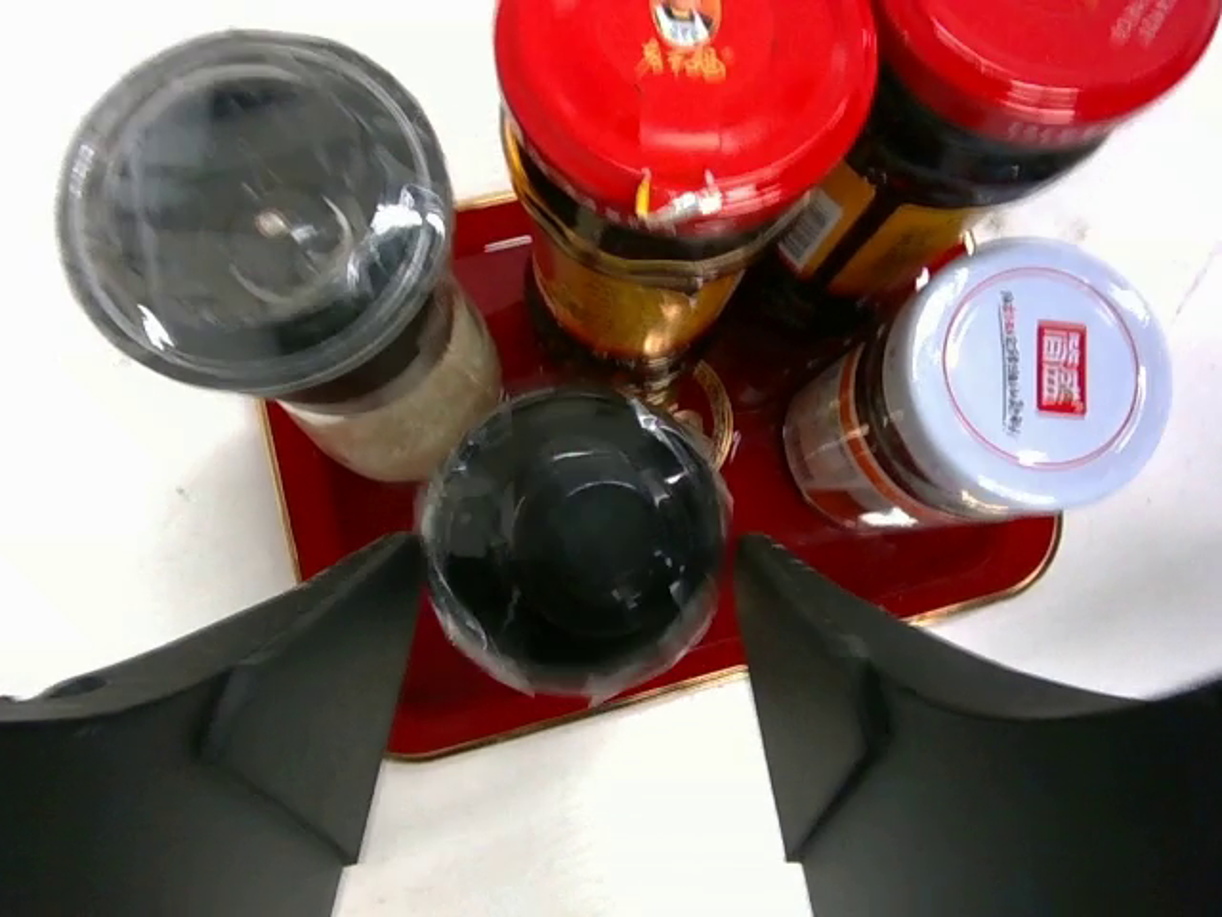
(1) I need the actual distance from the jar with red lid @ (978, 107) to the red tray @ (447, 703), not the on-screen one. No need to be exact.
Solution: As the crow flies, the jar with red lid @ (978, 107) to the red tray @ (447, 703) is 208 mm.
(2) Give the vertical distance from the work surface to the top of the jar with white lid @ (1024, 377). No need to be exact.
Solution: Measured up from the work surface, the highest point of the jar with white lid @ (1024, 377) is at 98 mm.
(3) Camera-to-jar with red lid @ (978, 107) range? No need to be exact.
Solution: The distance between the lens and the jar with red lid @ (978, 107) is 129 mm.
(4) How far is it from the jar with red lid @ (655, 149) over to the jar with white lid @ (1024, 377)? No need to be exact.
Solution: distance from the jar with red lid @ (655, 149) to the jar with white lid @ (1024, 377) is roughly 99 mm
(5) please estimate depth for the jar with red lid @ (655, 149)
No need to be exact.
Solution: The jar with red lid @ (655, 149) lies at roughly 118 mm from the camera.
